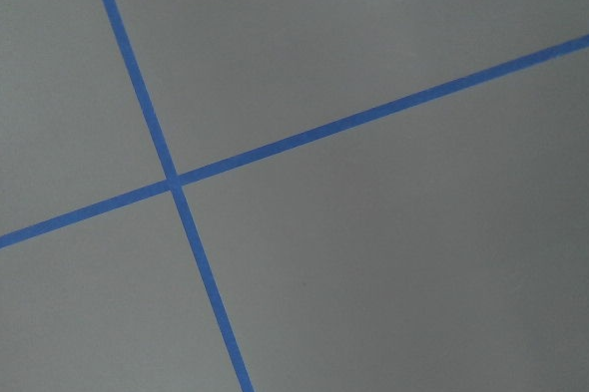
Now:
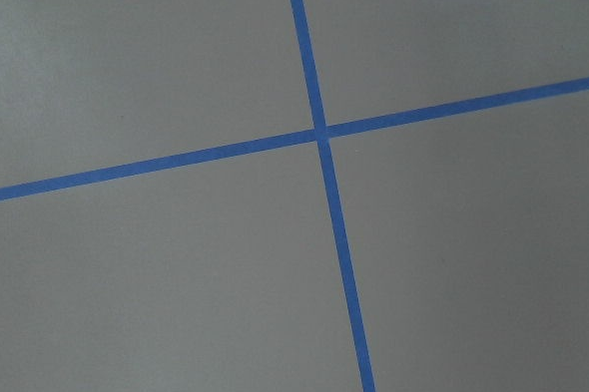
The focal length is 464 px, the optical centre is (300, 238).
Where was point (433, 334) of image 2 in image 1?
[306, 352]
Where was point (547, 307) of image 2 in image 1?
[407, 312]
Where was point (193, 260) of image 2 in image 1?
[73, 318]
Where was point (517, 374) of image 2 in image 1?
[388, 377]
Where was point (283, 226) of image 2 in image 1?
[151, 274]
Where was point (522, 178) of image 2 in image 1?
[366, 197]
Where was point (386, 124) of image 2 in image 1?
[233, 165]
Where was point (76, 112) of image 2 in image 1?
out of view
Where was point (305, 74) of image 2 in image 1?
[150, 129]
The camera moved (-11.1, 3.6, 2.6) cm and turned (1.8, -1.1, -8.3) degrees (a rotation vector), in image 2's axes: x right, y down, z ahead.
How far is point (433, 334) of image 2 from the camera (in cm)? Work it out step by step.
In image 1: (306, 352)
Lens distortion: small
Corrected for the turn = (306, 352) rotated by (-1.8, 1.1, 8.3) degrees = (297, 368)
Parallax in x = 297 − 433 = -136 px
Pixels from centre = 297 − 300 = -3 px
Depth = (focal length × move right − pixels from centre × move ahead) / parallax = (464 × (-11.1) − (-3) × 2.6) / (-136) = (-5150.4 − (-7.8)) / (-136) = -5142.6 / (-136) = 37.8 cm
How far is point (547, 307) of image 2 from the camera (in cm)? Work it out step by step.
In image 1: (407, 312)
Lens distortion: small
Corrected for the turn = (407, 312) rotated by (-1.8, 1.1, 8.3) degrees = (404, 343)
Parallax in x = 404 − 547 = -143 px
Pixels from centre = 404 − 300 = 104 px
Depth = (focal length × move right − pixels from centre × move ahead) / parallax = (464 × (-11.1) − 104 × 2.6) / (-143) = (-5150.4 − 270.4) / (-143) = -5420.8 / (-143) = 37.9 cm
